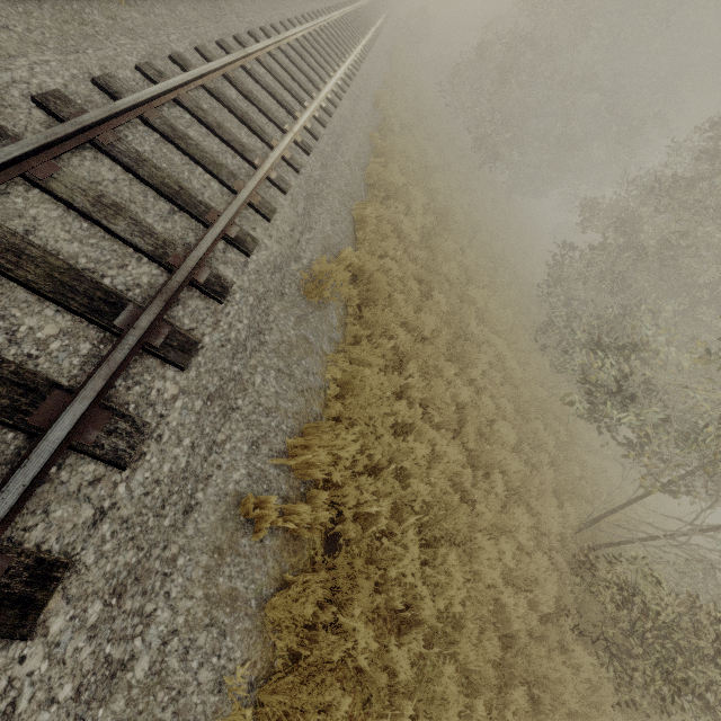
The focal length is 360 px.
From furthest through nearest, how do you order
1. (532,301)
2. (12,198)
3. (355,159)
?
(532,301)
(355,159)
(12,198)

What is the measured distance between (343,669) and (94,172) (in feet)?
18.8

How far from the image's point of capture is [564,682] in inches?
201

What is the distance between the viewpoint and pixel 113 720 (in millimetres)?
2148

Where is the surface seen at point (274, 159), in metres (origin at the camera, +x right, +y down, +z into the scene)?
(-1.41, -3.29, 5.91)

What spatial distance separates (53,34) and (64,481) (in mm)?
5576

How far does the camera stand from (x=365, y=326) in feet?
22.4

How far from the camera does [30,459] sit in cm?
216

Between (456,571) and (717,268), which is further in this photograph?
(717,268)

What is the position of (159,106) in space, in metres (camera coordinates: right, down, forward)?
(-2.76, -3.49, 4.95)

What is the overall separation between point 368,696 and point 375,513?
180 centimetres

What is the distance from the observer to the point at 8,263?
274 centimetres

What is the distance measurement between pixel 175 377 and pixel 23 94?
3.31 m

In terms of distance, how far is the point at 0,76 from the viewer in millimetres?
3576

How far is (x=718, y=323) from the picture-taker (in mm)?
12070

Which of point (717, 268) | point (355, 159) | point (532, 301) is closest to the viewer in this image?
point (355, 159)

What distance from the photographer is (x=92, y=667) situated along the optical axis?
2139mm

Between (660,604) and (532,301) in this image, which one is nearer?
(660,604)

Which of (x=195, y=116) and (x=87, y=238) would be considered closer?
(x=87, y=238)

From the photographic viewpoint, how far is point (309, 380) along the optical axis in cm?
463

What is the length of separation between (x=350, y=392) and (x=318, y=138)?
6.25 m
